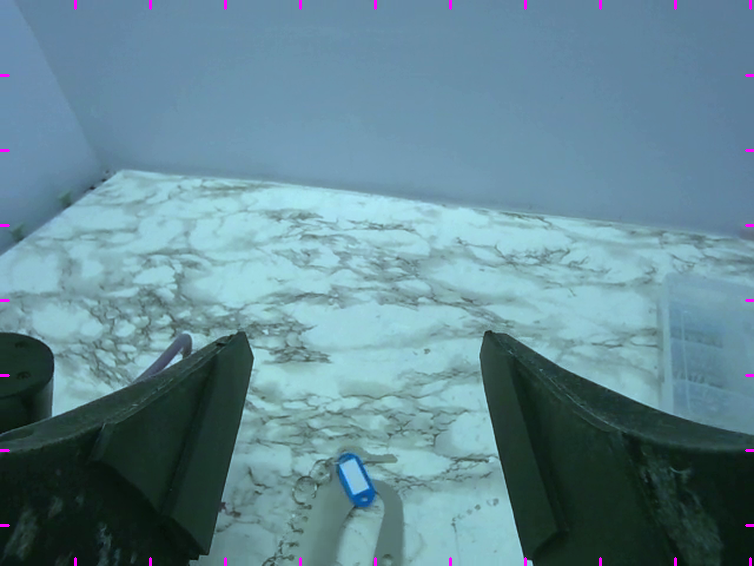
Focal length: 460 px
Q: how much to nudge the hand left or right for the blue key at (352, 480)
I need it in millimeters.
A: Roughly 17 mm to the left.
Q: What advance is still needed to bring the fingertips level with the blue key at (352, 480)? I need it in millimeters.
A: Around 45 mm to go.
